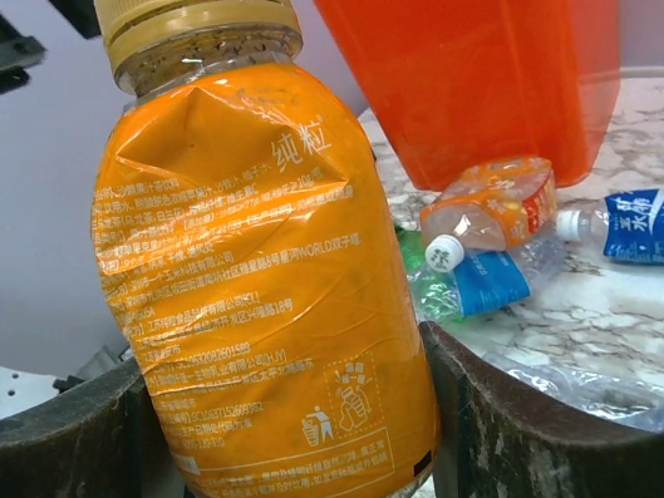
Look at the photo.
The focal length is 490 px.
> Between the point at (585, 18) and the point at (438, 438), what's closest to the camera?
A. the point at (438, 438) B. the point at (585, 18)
A
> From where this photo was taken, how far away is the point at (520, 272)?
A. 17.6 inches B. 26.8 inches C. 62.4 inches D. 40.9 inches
A
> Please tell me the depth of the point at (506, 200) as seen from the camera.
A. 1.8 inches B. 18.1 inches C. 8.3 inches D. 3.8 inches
B
